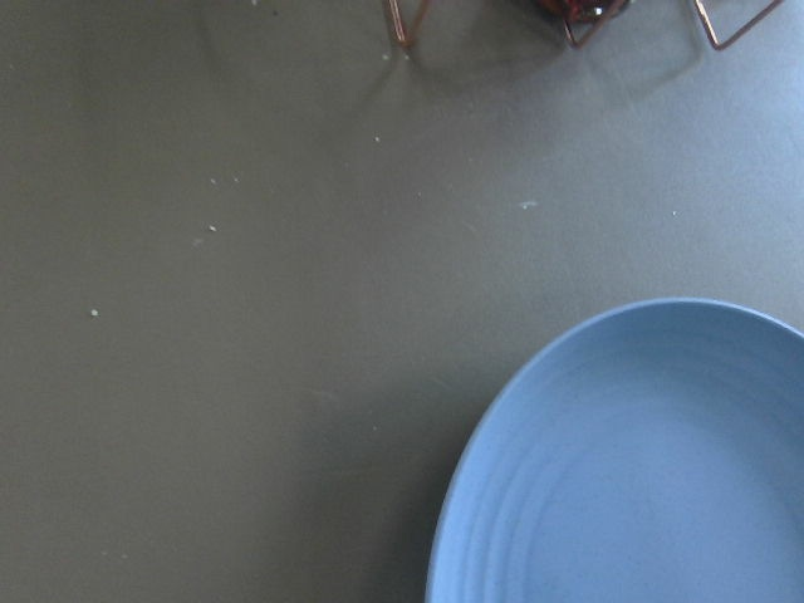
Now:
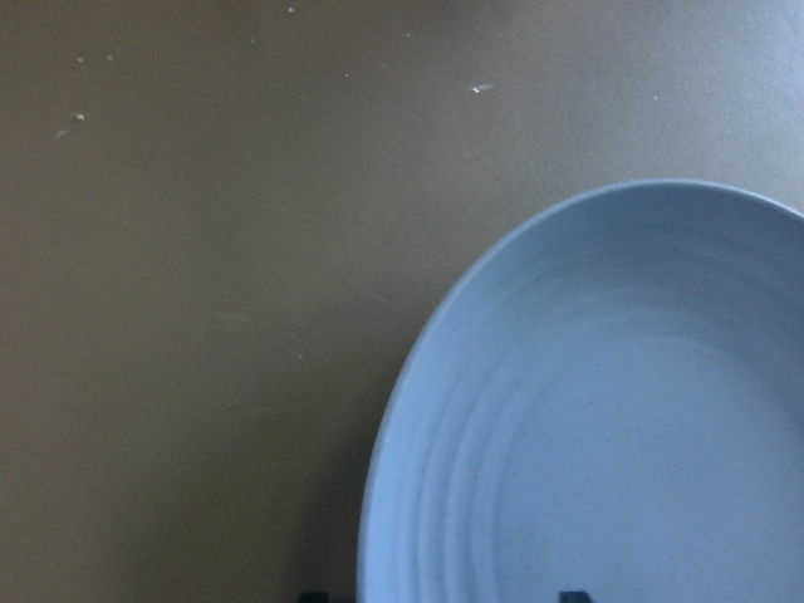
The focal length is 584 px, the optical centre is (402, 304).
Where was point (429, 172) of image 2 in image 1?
[482, 276]
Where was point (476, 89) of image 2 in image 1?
[524, 206]
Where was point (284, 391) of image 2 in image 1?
[362, 456]
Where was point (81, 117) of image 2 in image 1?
[213, 228]
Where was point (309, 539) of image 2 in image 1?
[378, 579]
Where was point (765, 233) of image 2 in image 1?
[761, 341]
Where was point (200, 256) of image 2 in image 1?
[301, 344]
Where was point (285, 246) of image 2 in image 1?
[367, 337]
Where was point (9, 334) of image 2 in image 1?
[156, 403]
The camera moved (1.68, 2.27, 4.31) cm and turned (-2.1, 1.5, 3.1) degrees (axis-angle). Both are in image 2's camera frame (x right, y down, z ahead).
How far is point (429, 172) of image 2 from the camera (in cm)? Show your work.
Match in image 1: (482, 276)
Lens distortion: small
Without the rotation = (482, 276) rotated by (2.1, -1.5, -3.1) degrees = (464, 251)
Parallax in y = 251 - 172 = 79 px
Pixels from centre = 251 - 304 = -53 px
Depth = (focal length * move down - pixels from centre * move ahead) / parallax = (584 * 2.27 - (-53) * 4.31) / 79 = (1325.68 - (-228.43)) / 79 = 1554.11 / 79 = 19.7 cm
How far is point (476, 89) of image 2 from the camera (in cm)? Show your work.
Match in image 1: (524, 206)
Lens distortion: small
Without the rotation = (524, 206) rotated by (2.1, -1.5, -3.1) degrees = (503, 178)
Parallax in y = 178 - 89 = 89 px
Pixels from centre = 178 - 304 = -126 px
Depth = (focal length * move down - pixels from centre * move ahead) / parallax = (584 * 2.27 - (-126) * 4.31) / 89 = (1325.68 - (-543.06)) / 89 = 1868.74 / 89 = 21.0 cm
